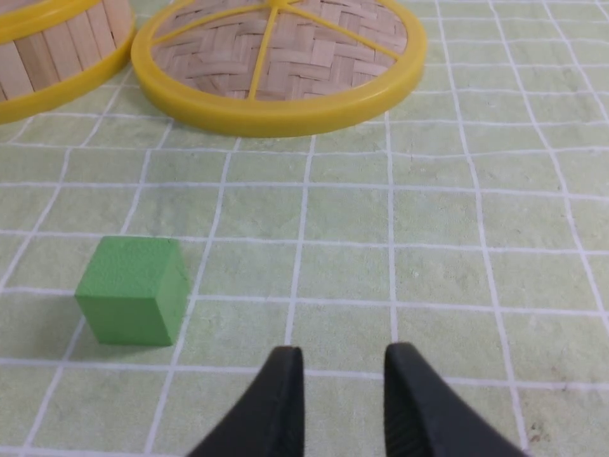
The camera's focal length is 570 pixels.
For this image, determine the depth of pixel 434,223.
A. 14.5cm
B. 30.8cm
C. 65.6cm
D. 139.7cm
B.

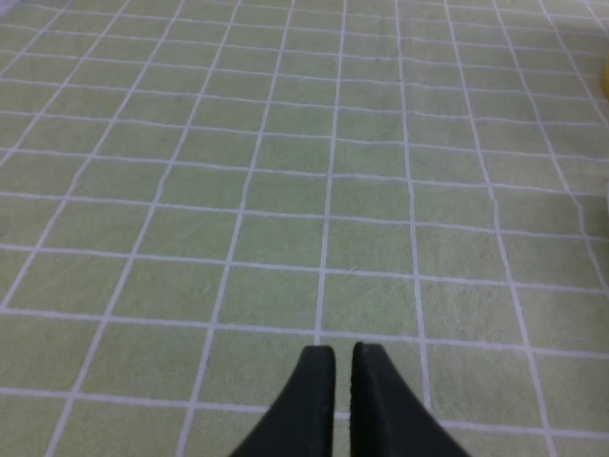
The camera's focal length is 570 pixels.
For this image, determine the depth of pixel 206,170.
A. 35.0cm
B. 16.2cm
A.

